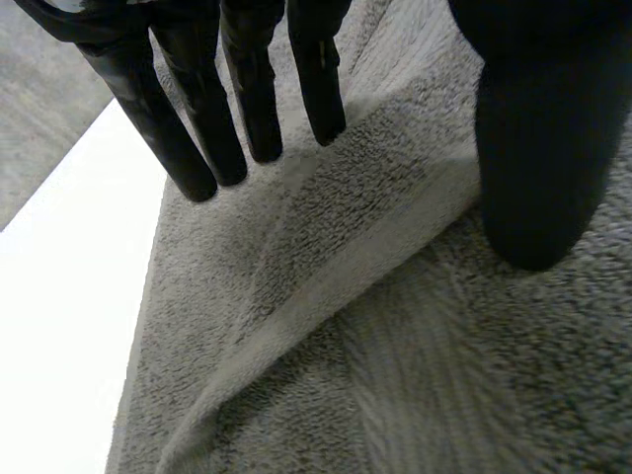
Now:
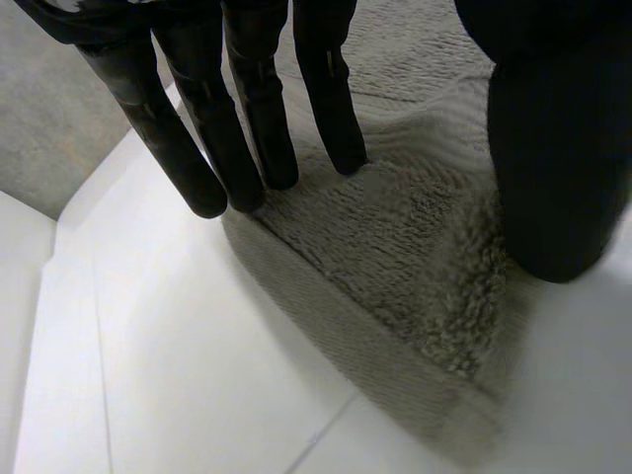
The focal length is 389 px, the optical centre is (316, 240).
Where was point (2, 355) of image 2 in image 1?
out of view
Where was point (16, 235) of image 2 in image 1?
out of view
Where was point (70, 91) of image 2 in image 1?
out of view
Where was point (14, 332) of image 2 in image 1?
out of view
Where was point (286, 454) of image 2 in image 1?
out of view
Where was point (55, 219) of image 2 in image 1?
out of view
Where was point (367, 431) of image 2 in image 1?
out of view
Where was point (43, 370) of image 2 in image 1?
out of view
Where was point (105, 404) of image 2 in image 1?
out of view
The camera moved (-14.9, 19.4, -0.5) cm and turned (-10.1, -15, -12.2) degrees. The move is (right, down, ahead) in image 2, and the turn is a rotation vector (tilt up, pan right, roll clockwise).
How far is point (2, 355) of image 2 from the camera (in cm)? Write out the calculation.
In image 1: out of view, so can't triangulate
Estimated depth ≈ 28.1 cm
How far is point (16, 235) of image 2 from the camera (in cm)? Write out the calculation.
In image 1: out of view, so can't triangulate
Estimated depth ≈ 42.9 cm
